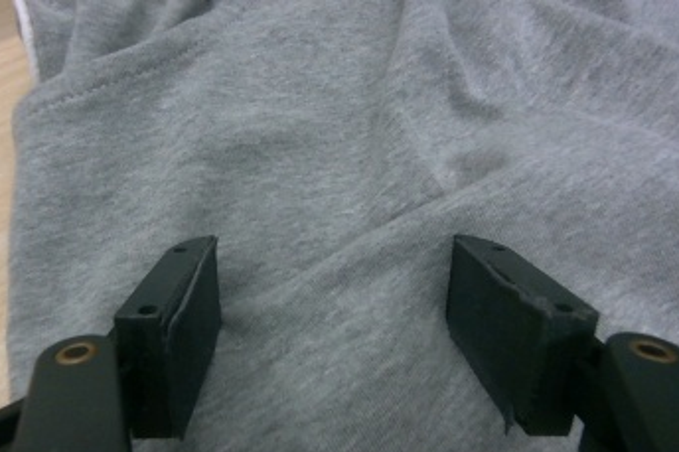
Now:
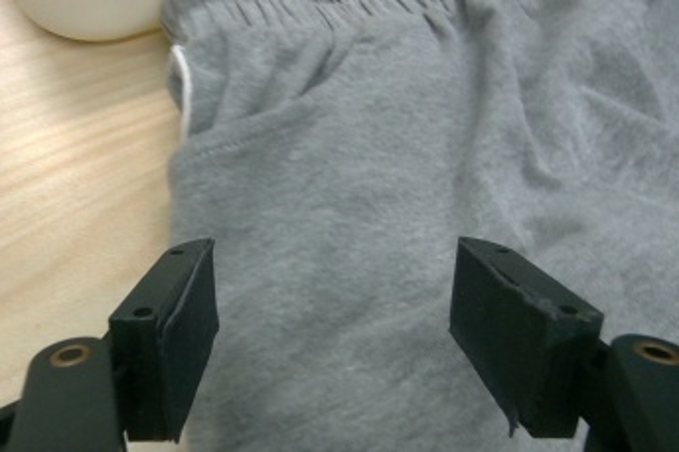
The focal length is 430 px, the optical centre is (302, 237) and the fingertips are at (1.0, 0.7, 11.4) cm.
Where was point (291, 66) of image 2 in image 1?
out of view
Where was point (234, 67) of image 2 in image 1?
[80, 2]
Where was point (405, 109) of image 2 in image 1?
[308, 39]
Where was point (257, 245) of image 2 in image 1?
[118, 214]
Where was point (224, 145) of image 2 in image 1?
[65, 96]
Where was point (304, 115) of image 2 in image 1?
[175, 53]
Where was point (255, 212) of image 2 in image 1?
[115, 174]
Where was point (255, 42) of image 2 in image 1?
out of view
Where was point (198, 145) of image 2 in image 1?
[35, 99]
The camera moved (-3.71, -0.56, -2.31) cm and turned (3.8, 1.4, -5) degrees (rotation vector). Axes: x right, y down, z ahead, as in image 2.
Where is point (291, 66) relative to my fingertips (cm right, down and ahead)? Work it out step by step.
Same point in image 1: out of view, so can't triangulate
Estimated depth ≈ 16.1 cm
Right of the camera = (x - centre x) * depth / focal length = (291 - 302) * 16.1 / 430 = -0.4 cm
Down from the camera = (y - centre y) * depth / focal length = (66 - 237) * 16.1 / 430 = -6.4 cm
Offset = (right, down, depth) - fingertips = (-0.4, -6.4, 16.1) - (1.0, 0.7, 11.4) = (-1.4, -7.1, 4.7) cm
Would the fingertips close on that exact spot? no
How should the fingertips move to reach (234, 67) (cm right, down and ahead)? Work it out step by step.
Same point in image 1: (80, 2)
Lens distortion: small
Without the rotation = (80, 2) rotated by (-3.8, -1.4, 5) degrees = (94, 17)
Shift in x = 94 - 234 = -140 px
Pixels from centre = 94 - 302 = -208 px
Depth = (focal length * move right - pixels from centre * move ahead) / shift = (430 * (-3.71) - (-208) * (-2.31)) / (-140) = (-1595.3 - 480.48) / (-140) = -2075.78 / (-140) = 14.8 cm
Right of the camera = (x - centre x) * depth / focal length = (234 - 302) * 14.8 / 430 = -2.3 cm
Down from the camera = (y - centre y) * depth / focal length = (67 - 237) * 14.8 / 430 = -5.9 cm
Offset = (right, down, depth) - fingertips = (-2.3, -5.9, 14.8) - (1.0, 0.7, 11.4) = (-3.3, -6.6, 3.4) cm
Would the fingertips close on that exact spot? no
